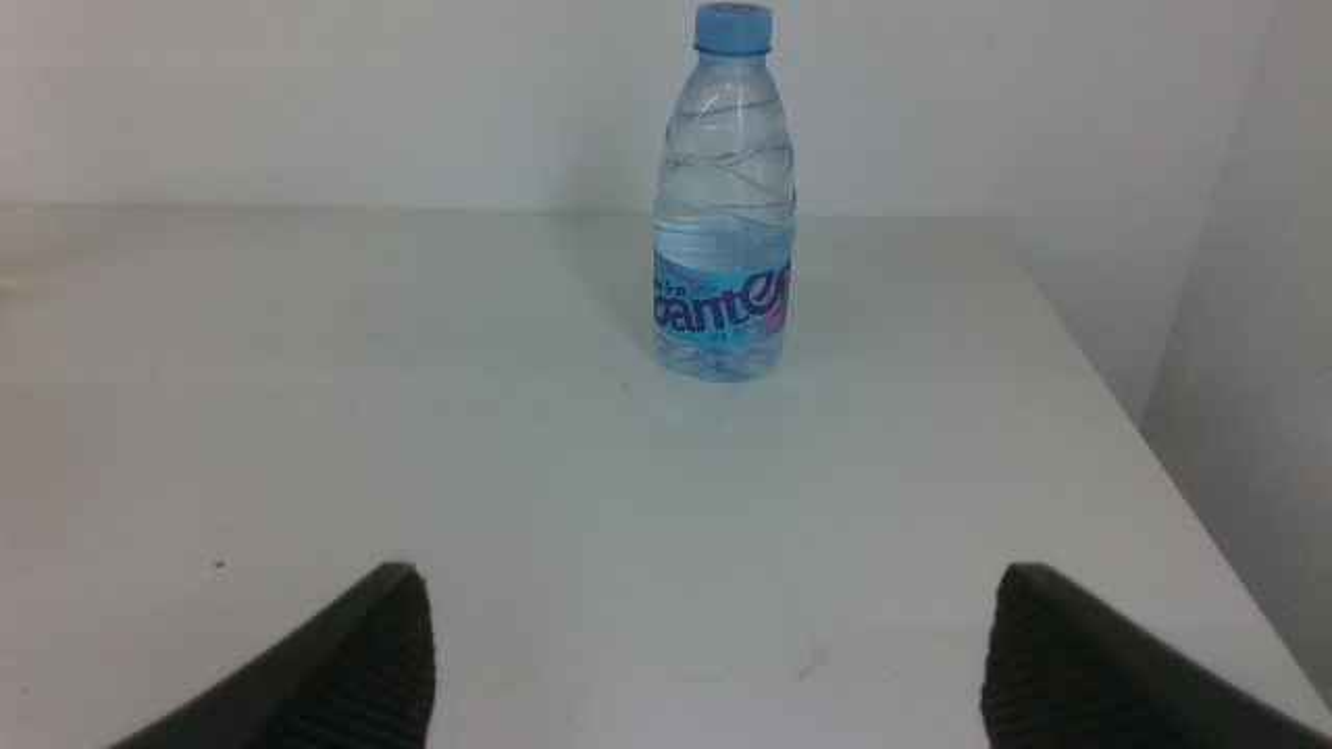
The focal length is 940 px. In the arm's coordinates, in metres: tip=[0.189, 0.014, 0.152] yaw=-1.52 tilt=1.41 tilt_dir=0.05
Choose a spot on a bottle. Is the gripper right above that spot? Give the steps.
Bottle: at (723, 211)
Going straight down, the gripper lands: below the picture
Offset right in the picture ≈ 0.017 m
Offset up in the picture ≈ 0.307 m
Picture right, in the arm's axes = (cos(yaw), sin(yaw)) = (cos(-1.52), sin(-1.52)) = (0.051, -0.999)
Picture up, in the arm's axes = (-sin(yaw), cos(yaw)) = (0.999, 0.051)
Move = offset right · picture right + offset up · picture up = 0.017 · (0.051, -0.999) + 0.307 · (0.999, 0.051) = (0.308, -0.001) m
Goal = tip + move = (0.189, 0.014) + (0.308, -0.001) = (0.497, 0.013) m
Distance to move = √(0.308² + (-0.001)²) = 0.308 m
Lined up (within 0.02 m)? 0.308 ≥ 0.02, so no
